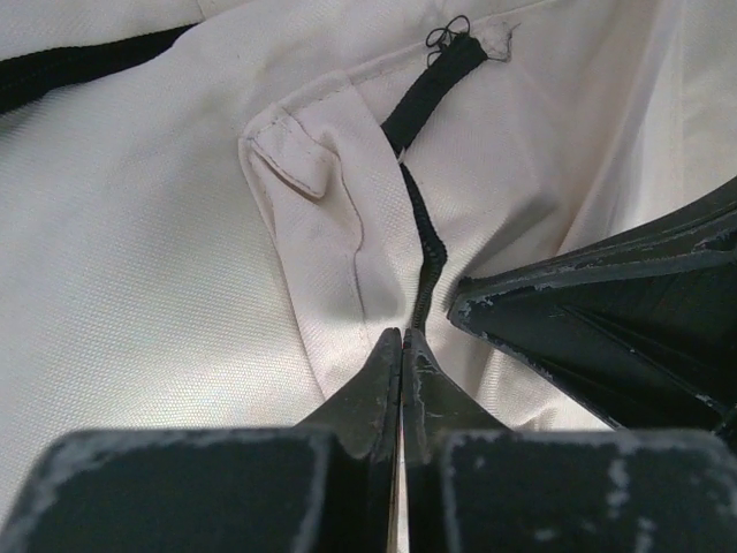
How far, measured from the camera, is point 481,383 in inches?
7.07

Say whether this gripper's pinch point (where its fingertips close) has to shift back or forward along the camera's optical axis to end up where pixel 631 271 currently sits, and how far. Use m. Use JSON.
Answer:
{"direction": "back", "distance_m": 0.024}

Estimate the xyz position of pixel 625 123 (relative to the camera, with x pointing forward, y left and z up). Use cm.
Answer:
(17.7, -9.6, 5.7)

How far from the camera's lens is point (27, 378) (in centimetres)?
13.3

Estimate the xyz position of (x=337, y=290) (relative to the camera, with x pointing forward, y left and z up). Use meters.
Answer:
(0.148, 0.009, -0.004)

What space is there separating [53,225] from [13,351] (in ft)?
0.112

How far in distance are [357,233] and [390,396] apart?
6.3 centimetres

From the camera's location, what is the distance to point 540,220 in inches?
6.80

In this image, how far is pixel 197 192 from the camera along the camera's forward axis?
0.138 metres

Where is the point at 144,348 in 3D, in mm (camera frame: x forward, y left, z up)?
(139, 60, -20)

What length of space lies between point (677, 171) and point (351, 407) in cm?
19.9

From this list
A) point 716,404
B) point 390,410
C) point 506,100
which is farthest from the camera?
point 506,100

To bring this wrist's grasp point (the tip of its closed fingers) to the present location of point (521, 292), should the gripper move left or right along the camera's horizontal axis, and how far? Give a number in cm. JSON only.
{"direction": "right", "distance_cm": 3.5}

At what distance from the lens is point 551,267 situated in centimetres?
14.1

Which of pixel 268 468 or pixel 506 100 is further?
pixel 506 100

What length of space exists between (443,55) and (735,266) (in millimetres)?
101

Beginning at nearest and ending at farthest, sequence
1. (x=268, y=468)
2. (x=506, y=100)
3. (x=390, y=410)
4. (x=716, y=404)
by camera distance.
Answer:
1. (x=268, y=468)
2. (x=390, y=410)
3. (x=716, y=404)
4. (x=506, y=100)

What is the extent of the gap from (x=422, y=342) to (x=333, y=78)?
0.257 ft

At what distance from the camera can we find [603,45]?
0.565 ft

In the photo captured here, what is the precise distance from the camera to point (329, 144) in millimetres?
142

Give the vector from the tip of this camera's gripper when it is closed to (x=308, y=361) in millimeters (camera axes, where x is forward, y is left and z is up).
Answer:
(6, 29, -8)

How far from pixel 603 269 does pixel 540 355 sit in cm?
3.7

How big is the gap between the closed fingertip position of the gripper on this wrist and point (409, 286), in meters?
0.016

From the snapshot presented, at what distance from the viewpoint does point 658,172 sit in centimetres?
19.8

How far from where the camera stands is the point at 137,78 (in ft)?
0.425

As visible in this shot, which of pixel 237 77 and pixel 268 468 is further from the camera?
pixel 237 77

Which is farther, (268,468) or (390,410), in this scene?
(390,410)
